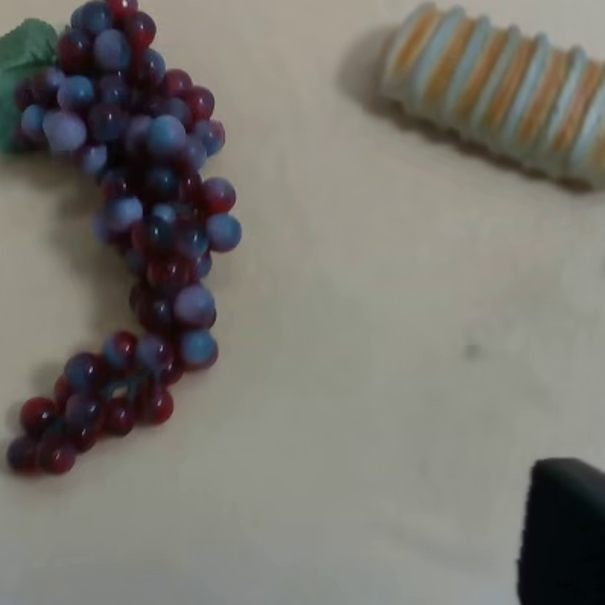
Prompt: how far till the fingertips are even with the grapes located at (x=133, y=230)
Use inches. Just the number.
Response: 11.9

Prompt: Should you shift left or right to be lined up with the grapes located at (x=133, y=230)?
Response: left

